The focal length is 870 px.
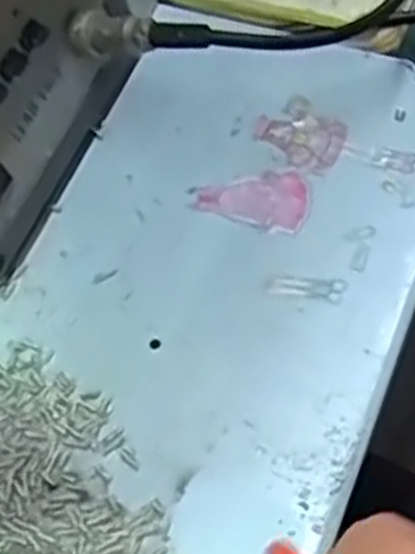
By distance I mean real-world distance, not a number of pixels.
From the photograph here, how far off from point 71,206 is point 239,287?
3.00 inches

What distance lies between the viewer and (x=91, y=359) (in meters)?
0.311

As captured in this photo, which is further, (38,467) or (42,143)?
(42,143)

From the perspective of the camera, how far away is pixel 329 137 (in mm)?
354

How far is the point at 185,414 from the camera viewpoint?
0.974 feet

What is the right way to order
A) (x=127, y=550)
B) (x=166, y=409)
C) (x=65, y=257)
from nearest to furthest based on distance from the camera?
1. (x=127, y=550)
2. (x=166, y=409)
3. (x=65, y=257)

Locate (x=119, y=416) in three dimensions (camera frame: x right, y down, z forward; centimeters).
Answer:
(-3.0, 4.8, 29.8)

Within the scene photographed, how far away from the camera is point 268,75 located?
14.56 inches

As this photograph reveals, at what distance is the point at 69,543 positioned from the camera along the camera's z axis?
0.275 m

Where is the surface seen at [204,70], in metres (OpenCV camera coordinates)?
(-0.001, -0.086, 0.379)

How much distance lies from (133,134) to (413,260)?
4.96 inches

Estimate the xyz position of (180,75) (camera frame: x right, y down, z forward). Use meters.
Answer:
(-0.011, -0.084, 0.381)

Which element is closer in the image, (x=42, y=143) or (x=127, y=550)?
(x=127, y=550)

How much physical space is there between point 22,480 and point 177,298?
0.085 metres

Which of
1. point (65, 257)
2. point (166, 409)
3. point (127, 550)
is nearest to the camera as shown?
point (127, 550)

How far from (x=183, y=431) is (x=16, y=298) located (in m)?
0.084

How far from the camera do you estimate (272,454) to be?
28.5cm

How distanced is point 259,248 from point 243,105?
0.230 ft

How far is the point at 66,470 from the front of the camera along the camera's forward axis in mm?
289

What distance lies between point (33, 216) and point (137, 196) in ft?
0.132

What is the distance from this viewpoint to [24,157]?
13.10 inches

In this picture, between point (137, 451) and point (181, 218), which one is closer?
point (137, 451)

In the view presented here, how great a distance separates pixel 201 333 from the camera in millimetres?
314
